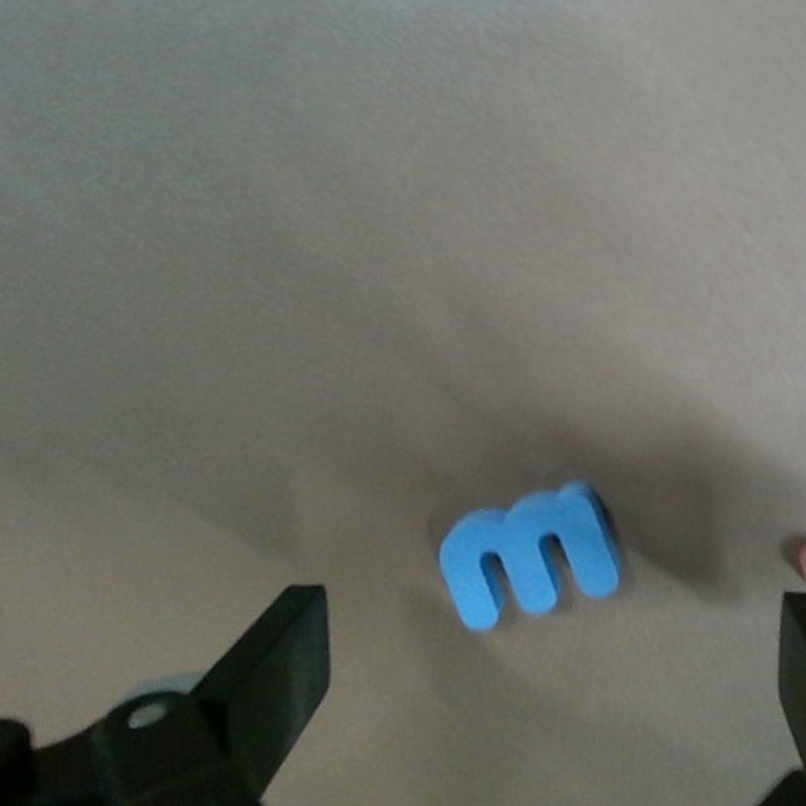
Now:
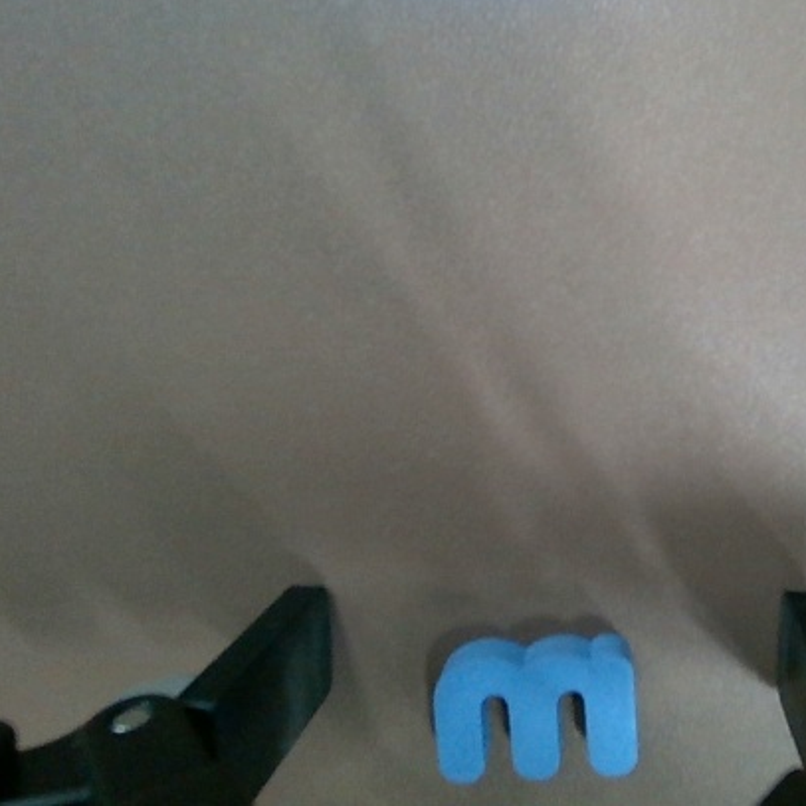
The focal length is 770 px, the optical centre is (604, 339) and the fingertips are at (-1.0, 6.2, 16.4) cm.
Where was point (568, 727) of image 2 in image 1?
[554, 562]
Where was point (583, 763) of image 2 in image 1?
[575, 589]
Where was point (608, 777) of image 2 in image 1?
[599, 599]
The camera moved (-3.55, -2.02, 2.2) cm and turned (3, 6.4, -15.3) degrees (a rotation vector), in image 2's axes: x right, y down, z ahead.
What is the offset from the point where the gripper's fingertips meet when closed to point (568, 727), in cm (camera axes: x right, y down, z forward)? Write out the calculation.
Match in image 1: (554, 562)
Lens distortion: small
With the camera's turn undone = (554, 562) rotated by (-3, -6.4, 15.3) degrees = (401, 577)
Shift in x = 401 - 568 = -167 px
Pixels from centre = 401 - 604 = -203 px
Depth = (focal length * move right - pixels from centre * move ahead) / shift = (770 * (-3.55) - (-203) * 2.2) / (-167) = (-2733.5 - (-446.6)) / (-167) = -2286.9 / (-167) = 13.7 cm
Right of the camera = (x - centre x) * depth / focal length = (568 - 604) * 13.7 / 770 = -0.6 cm
Down from the camera = (y - centre y) * depth / focal length = (727 - 339) * 13.7 / 770 = 6.9 cm
From the fingertips = (right, down, depth) - fingertips = (-0.6, 6.9, 13.7) - (-1.0, 6.2, 16.4) = (0.4, 0.7, -2.7) cm
Between the fingers? maybe
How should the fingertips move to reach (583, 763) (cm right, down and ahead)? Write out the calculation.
Match in image 1: (575, 589)
Lens distortion: small
With the camera's turn undone = (575, 589) rotated by (-3, -6.4, 15.3) degrees = (415, 609)
Shift in x = 415 - 583 = -168 px
Pixels from centre = 415 - 604 = -189 px
Depth = (focal length * move right - pixels from centre * move ahead) / shift = (770 * (-3.55) - (-189) * 2.2) / (-168) = (-2733.5 - (-415.8)) / (-168) = -2317.7 / (-168) = 13.8 cm
Right of the camera = (x - centre x) * depth / focal length = (583 - 604) * 13.8 / 770 = -0.4 cm
Down from the camera = (y - centre y) * depth / focal length = (763 - 339) * 13.8 / 770 = 7.6 cm
From the fingertips = (right, down, depth) - fingertips = (-0.4, 7.6, 13.8) - (-1.0, 6.2, 16.4) = (0.6, 1.4, -2.6) cm
Between the fingers? maybe
